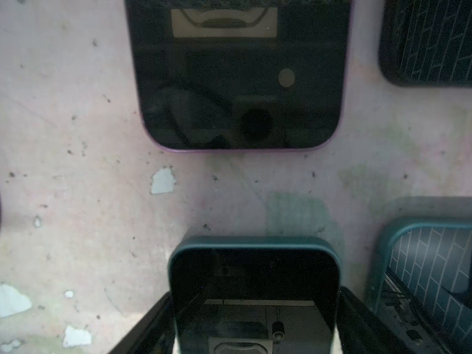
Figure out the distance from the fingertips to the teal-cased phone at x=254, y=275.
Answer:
2.0 centimeters
